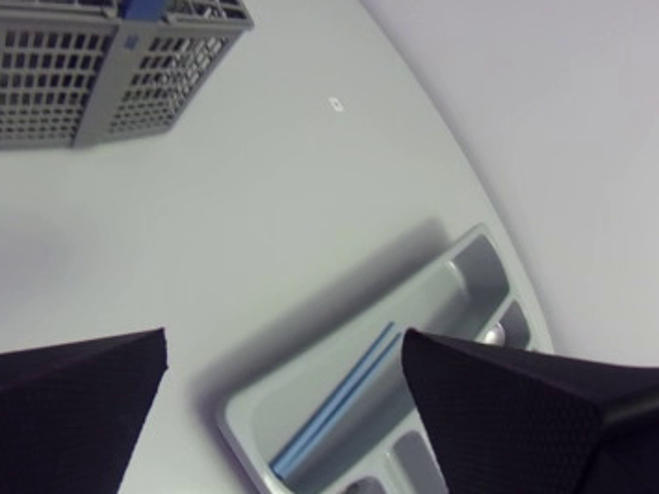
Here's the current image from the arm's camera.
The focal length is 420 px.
How far is point (266, 389) from point (10, 186)?
[A] 0.197 meters [B] 0.118 meters [C] 0.332 meters
A
Guess how far point (110, 234) is from the lens.
[A] 0.166 meters [B] 0.237 meters
B
What distance separates point (110, 234) from point (175, 439)?
[A] 0.262 meters [B] 0.131 meters [C] 0.185 meters [D] 0.092 meters
B
Which sits in front relative to the camera, point (192, 316) or point (387, 403)?
[A] point (192, 316) [B] point (387, 403)
A
Out of point (323, 415) and point (266, 389), which one is the farther away?
[A] point (266, 389) [B] point (323, 415)
B
Distance of point (10, 186) from the lens?
[A] 0.102 meters [B] 0.200 meters [C] 0.389 meters [D] 0.053 meters
B
What's the range from the camera to point (175, 439)?
[A] 0.110 meters [B] 0.216 meters
B
